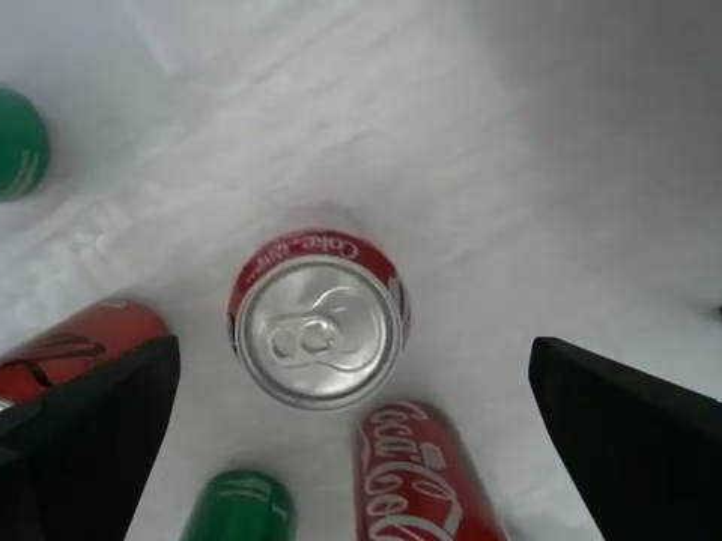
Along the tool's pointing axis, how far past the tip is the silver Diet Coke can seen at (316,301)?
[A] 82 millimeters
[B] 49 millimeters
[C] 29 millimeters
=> B
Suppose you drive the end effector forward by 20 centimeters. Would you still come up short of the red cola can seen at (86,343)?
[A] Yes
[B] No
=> B
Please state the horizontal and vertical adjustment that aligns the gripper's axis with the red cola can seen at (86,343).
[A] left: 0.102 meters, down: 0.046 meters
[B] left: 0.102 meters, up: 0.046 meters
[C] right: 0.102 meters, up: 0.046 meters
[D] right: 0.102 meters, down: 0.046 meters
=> A
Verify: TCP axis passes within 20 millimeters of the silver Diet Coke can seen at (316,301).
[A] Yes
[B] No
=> A
